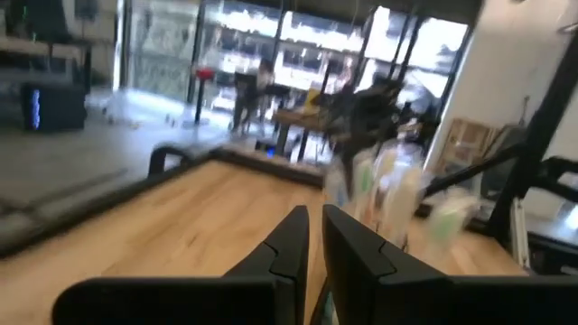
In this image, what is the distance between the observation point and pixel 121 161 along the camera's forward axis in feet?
8.967

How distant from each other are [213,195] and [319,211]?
22.0 centimetres

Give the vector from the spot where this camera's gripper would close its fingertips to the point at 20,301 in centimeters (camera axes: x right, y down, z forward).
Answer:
(-26.8, 11.1, 16.8)

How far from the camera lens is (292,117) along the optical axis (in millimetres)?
1999

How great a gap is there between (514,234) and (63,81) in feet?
13.082

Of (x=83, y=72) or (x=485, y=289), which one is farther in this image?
(x=83, y=72)

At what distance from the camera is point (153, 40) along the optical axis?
14.571 ft

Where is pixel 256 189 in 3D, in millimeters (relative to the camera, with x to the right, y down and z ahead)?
(-79, 54, 664)

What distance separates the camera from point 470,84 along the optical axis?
366.3 centimetres

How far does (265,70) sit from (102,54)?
2.267 metres

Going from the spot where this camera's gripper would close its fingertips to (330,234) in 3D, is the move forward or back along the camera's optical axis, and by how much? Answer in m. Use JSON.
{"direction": "back", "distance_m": 0.021}

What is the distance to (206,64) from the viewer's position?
4.397 m

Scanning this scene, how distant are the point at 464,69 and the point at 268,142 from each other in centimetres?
275.8

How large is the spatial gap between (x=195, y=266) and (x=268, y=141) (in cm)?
232.2

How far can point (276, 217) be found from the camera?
1.823 feet

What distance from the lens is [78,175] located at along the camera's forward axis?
2302 millimetres

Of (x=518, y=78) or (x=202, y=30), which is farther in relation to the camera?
(x=202, y=30)

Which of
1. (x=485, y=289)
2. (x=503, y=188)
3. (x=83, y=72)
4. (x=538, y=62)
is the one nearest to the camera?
(x=485, y=289)

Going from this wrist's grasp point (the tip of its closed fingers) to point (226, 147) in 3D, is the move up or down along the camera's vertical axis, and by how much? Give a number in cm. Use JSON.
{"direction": "up", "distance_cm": 7.0}

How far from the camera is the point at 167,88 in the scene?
4.622 m

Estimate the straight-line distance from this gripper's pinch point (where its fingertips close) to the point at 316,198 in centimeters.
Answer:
58.5

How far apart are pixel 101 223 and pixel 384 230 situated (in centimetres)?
39.7

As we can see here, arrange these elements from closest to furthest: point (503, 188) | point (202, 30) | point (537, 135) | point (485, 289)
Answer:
point (485, 289)
point (537, 135)
point (503, 188)
point (202, 30)

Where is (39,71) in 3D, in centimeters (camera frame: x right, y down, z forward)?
(-266.8, -99.2, 306.7)

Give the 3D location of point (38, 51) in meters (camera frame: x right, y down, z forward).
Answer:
(-2.616, -1.175, 2.998)

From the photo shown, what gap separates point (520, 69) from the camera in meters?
3.477

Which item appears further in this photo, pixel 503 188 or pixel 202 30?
pixel 202 30
